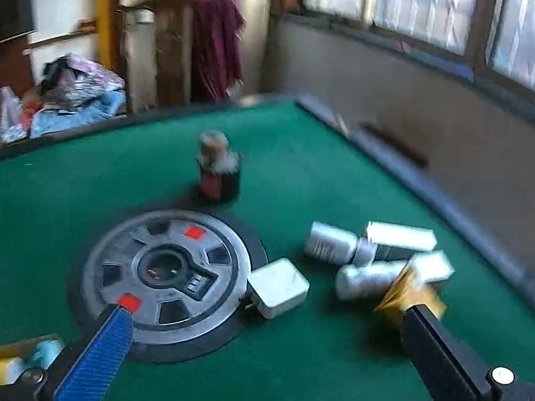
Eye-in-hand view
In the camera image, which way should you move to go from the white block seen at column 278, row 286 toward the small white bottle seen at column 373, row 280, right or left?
right
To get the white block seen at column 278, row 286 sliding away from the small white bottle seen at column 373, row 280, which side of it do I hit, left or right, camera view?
right
